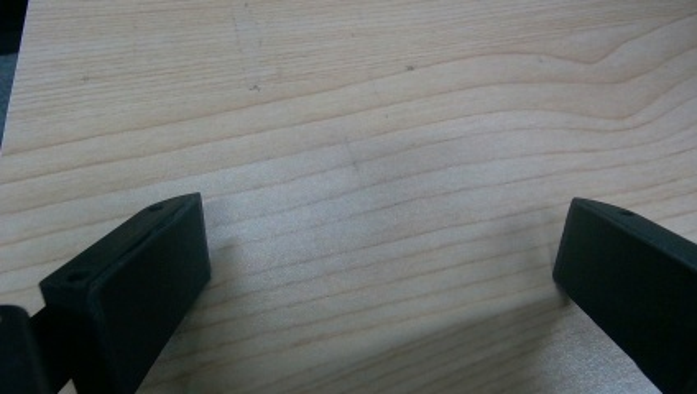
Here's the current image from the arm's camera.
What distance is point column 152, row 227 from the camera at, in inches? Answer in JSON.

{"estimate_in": 2.7}

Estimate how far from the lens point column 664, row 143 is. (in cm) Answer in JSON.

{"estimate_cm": 11.8}

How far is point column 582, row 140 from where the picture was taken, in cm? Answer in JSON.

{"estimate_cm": 11.9}

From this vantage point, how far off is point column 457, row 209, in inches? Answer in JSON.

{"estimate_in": 4.2}

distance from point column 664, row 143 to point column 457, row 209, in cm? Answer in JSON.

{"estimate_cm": 7.7}

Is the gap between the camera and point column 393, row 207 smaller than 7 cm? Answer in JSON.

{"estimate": false}

